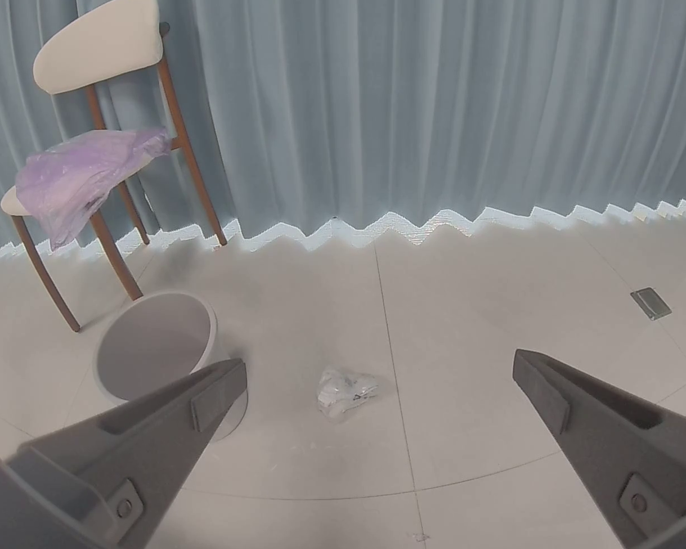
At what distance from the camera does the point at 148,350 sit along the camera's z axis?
1.775 ft

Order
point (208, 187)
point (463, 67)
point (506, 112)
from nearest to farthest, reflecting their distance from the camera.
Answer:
point (463, 67) < point (506, 112) < point (208, 187)

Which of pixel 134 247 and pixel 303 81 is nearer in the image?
pixel 303 81

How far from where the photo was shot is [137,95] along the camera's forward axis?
27.86 inches

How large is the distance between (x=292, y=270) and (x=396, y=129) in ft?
1.739

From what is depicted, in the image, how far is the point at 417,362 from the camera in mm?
635

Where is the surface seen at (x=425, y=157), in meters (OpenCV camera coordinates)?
(0.235, -0.333, 0.770)

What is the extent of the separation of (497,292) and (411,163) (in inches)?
18.02

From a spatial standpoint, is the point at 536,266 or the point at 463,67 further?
the point at 536,266

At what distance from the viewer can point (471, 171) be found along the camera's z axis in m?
0.837

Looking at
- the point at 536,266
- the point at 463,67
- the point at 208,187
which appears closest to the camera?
the point at 463,67

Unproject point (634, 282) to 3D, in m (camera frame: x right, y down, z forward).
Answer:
(0.916, 0.072, 0.662)

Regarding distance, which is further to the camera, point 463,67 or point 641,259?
point 641,259

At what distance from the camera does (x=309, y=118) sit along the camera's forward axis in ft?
2.453

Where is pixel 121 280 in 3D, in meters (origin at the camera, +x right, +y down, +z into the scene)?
(-0.469, 0.028, 0.553)

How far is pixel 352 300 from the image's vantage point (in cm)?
79.0

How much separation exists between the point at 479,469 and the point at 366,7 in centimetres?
101.7

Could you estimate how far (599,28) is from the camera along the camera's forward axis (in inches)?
18.18

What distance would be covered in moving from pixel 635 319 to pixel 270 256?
1.125 metres

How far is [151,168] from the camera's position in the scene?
2.877 ft

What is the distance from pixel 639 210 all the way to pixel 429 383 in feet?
4.173

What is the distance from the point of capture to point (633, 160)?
0.737 m

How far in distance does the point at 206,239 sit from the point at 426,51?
953 millimetres
